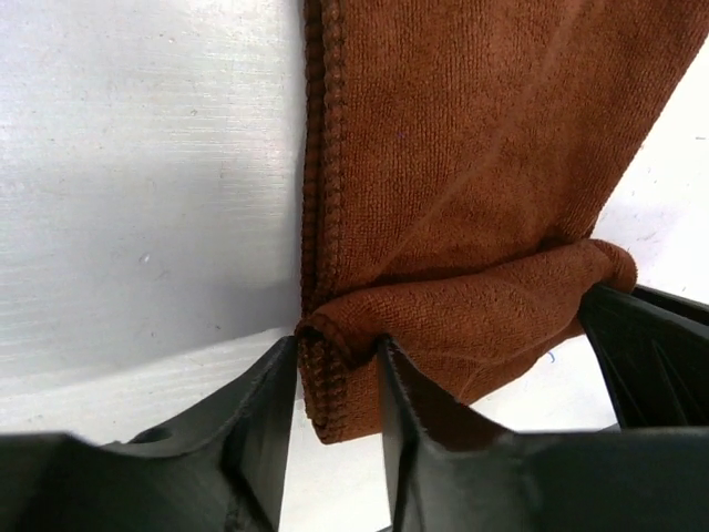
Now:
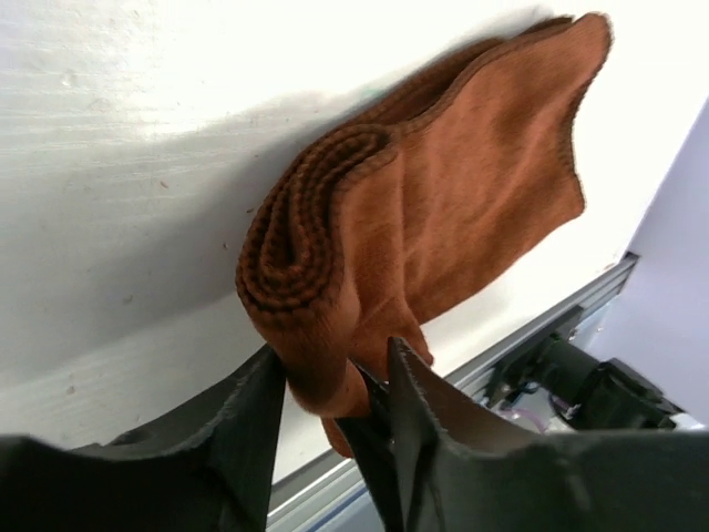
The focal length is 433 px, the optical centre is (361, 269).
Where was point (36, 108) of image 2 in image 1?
[114, 282]
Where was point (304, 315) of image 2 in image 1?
moved
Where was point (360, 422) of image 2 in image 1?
moved
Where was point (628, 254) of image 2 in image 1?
out of view
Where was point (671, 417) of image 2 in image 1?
out of view
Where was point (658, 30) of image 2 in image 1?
out of view
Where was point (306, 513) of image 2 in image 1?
out of view
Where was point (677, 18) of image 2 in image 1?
out of view
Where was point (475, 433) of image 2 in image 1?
on the gripper
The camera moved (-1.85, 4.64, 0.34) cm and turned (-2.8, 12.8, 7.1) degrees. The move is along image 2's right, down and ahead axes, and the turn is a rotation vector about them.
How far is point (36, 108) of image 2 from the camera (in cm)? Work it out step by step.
In image 1: (114, 282)
Lens distortion: small
With the camera's turn undone = (114, 282) rotated by (2.8, -12.8, -7.1) degrees = (-32, 304)
Parallax in y = 304 − 108 = 196 px
Pixels from centre = 304 − 269 = 35 px
Depth = (focal length × move down − pixels from centre × move ahead) / parallax = (433 × 4.64 − 35 × 0.34) / 196 = (2009.12 − 11.9) / 196 = 1997.22 / 196 = 10.2 cm
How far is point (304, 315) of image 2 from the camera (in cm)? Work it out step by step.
In image 1: it moved, so can't triangulate
Estimated depth ≈ 12.3 cm
